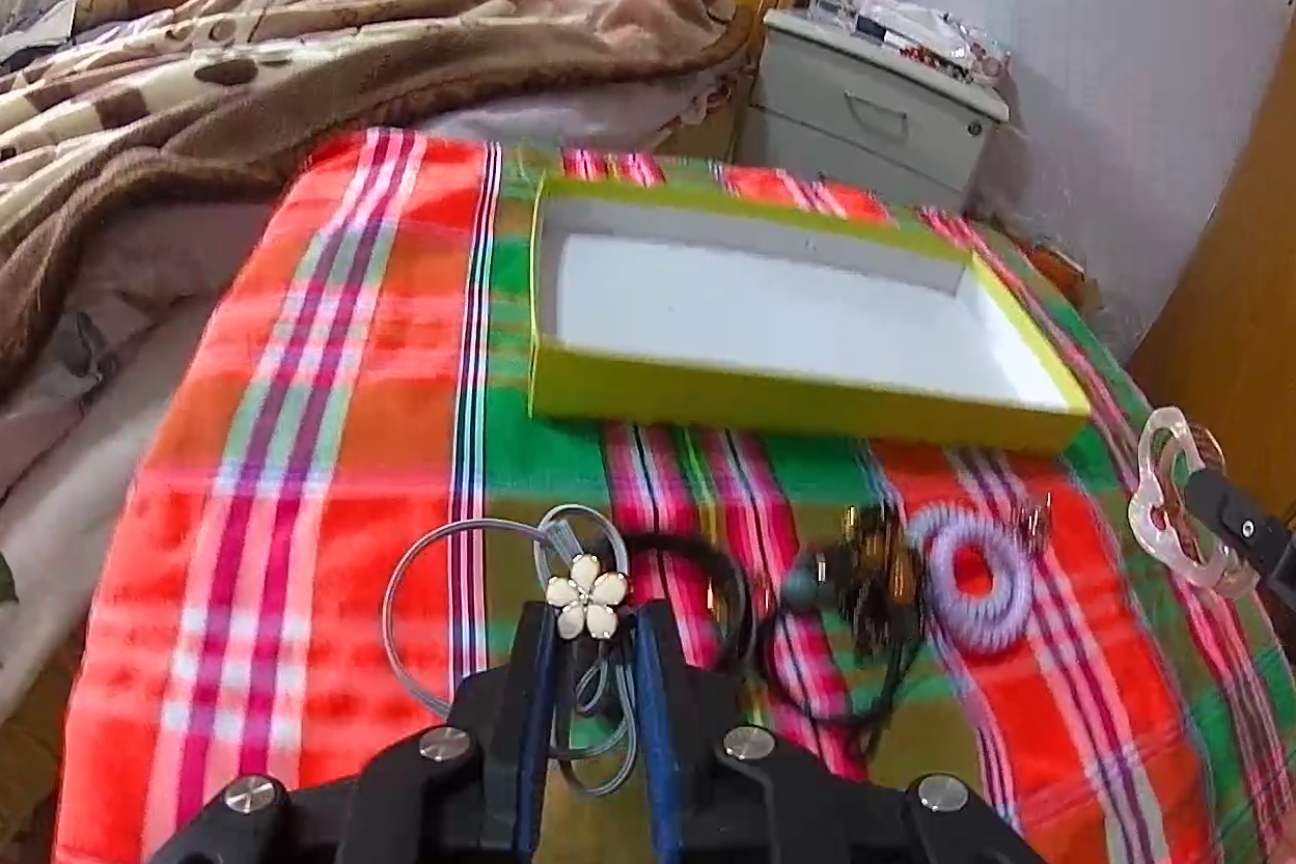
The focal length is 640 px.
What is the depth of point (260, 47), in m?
0.646
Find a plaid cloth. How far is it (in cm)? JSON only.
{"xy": [351, 403], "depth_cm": 22.5}
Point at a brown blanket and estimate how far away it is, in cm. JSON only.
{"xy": [322, 16], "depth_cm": 75.9}
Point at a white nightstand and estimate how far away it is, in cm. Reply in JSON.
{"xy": [840, 109], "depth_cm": 82.2}
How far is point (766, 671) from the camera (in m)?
0.179
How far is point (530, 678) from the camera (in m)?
0.094
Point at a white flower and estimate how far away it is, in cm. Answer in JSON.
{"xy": [587, 601], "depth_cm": 12.6}
